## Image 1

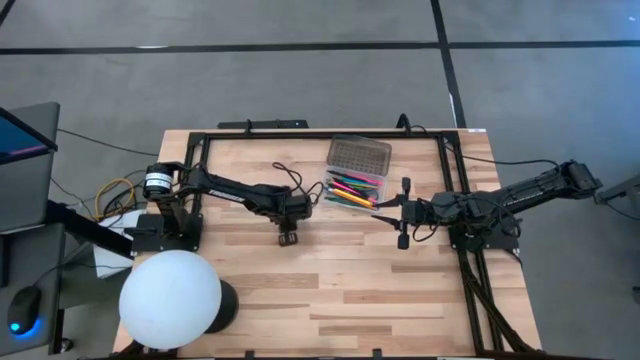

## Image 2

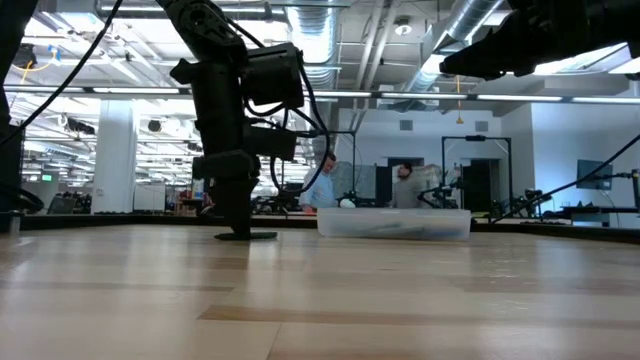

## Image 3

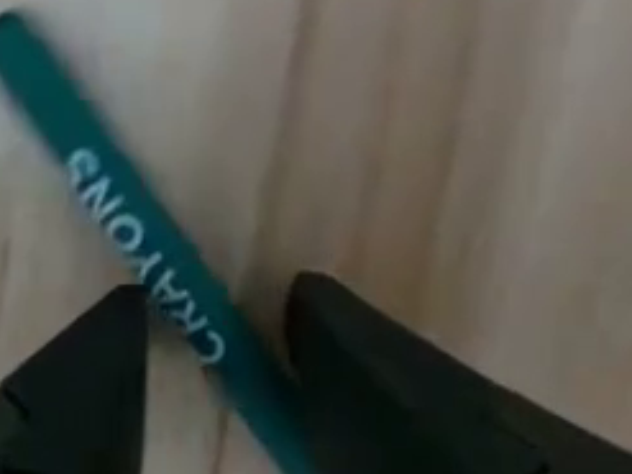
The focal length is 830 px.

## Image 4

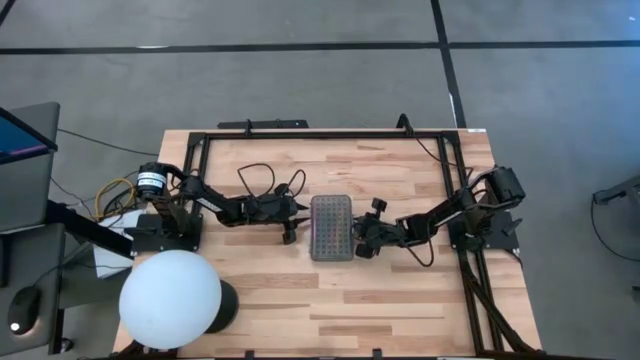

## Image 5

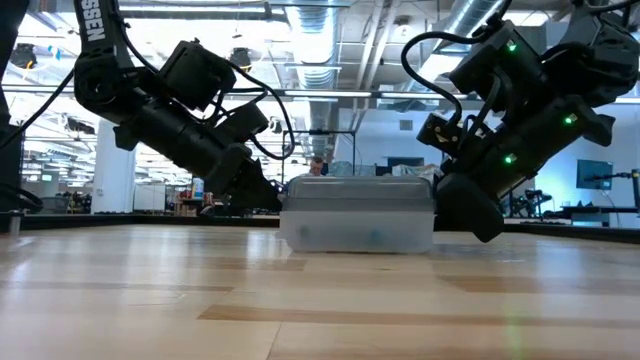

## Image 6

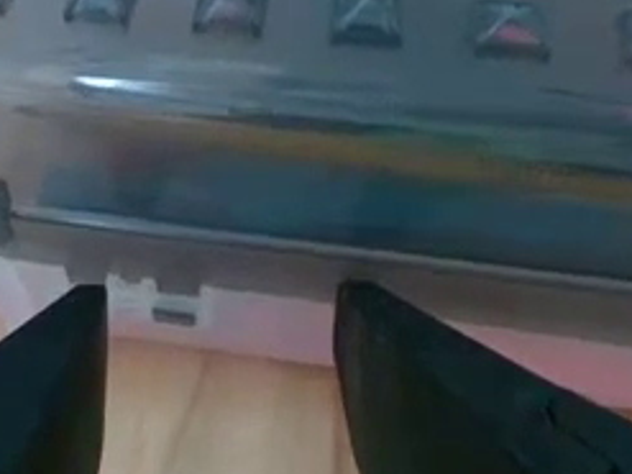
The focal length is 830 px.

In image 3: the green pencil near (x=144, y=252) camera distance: 3.7 in
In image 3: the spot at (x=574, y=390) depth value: 4.3 in
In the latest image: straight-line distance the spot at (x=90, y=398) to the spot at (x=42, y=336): 0.4 in
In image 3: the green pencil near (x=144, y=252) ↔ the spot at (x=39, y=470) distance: 1.6 in
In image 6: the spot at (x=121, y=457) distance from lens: 5.4 in
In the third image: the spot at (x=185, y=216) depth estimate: 3.8 in
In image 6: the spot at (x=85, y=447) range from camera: 3.4 in
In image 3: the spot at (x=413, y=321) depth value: 4.1 in
